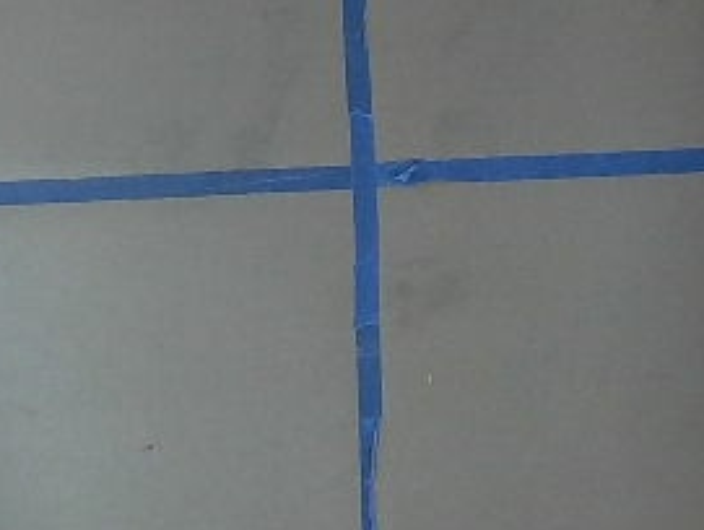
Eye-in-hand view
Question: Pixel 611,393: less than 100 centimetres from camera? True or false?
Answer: true

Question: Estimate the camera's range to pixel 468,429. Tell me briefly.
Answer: About 51 centimetres.

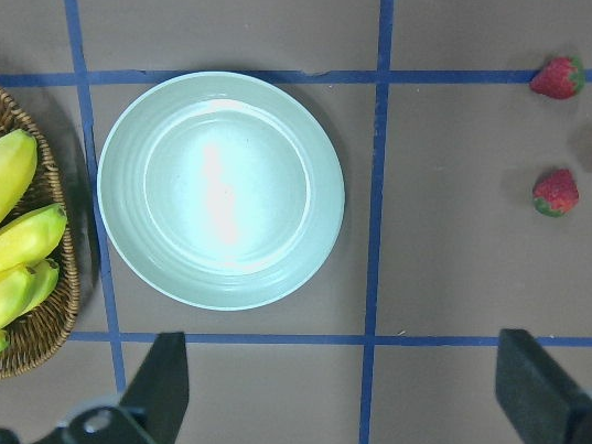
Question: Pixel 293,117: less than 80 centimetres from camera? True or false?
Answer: true

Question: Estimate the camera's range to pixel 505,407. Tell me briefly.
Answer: About 14 centimetres.

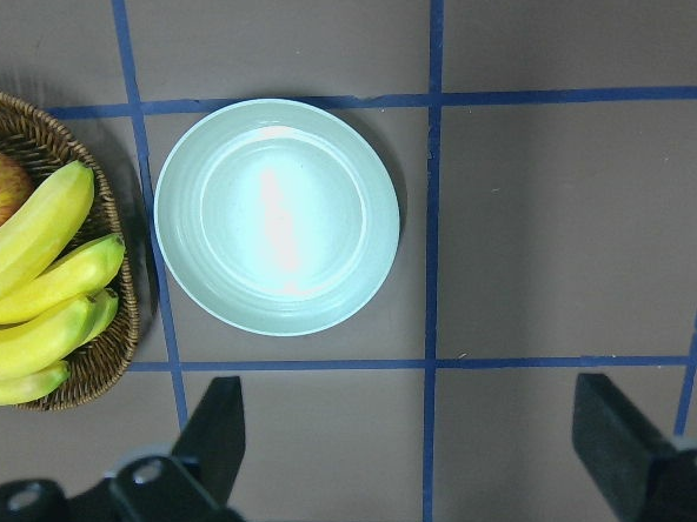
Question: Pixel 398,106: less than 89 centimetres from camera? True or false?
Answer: true

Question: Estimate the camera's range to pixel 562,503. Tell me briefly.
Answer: About 55 centimetres.

